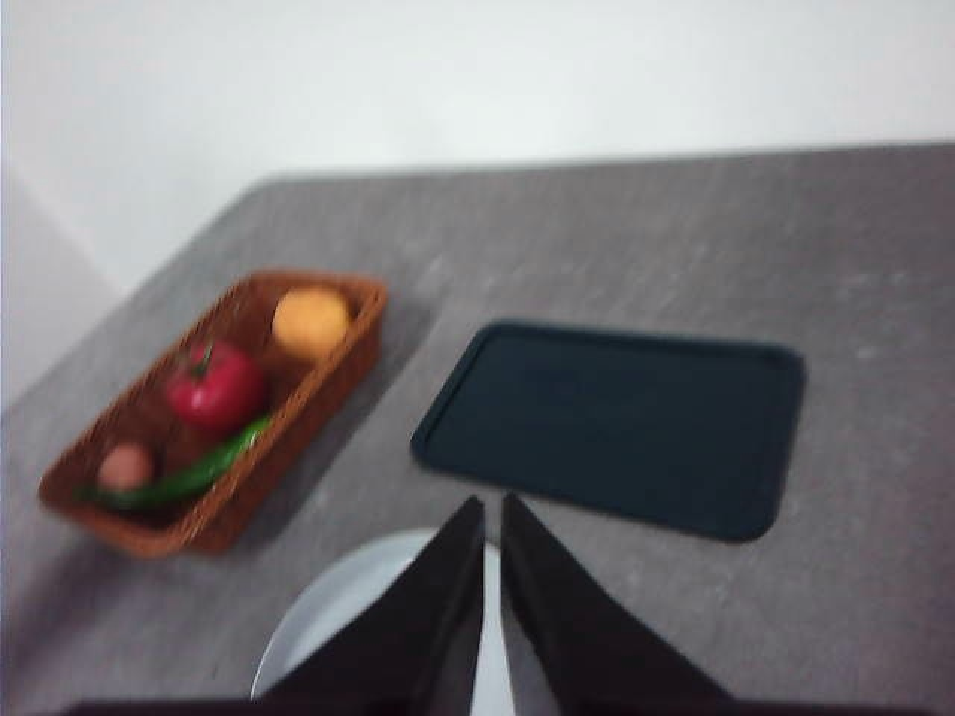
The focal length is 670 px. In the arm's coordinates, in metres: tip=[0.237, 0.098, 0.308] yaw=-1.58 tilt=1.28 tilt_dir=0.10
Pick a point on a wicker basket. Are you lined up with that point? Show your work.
Wicker basket: pixel (306, 394)
Where the gripper would land if lowered vertically: below the image
Error right in the image: about -0.217 m
Error up in the image: about 0.311 m
Image right, in the arm's axes = (cos(yaw), sin(yaw)) = (cos(-1.58), sin(-1.58)) = (-0.009, -1.000)
Image up, in the arm's axes = (-sin(yaw), cos(yaw)) = (1.000, -0.009)
Move = error right * image right + error up * image up = -0.217 * (-0.009, -1.000) + 0.311 * (1.000, -0.009) = (0.313, 0.214) m
Goal = tip + move = (0.237, 0.098) + (0.313, 0.214) = (0.550, 0.312) m
Distance to move = sqrt(0.313^2 + 0.214^2) = 0.379 m
Lined up (within 0.02 m)? 0.379 >= 0.02, so no
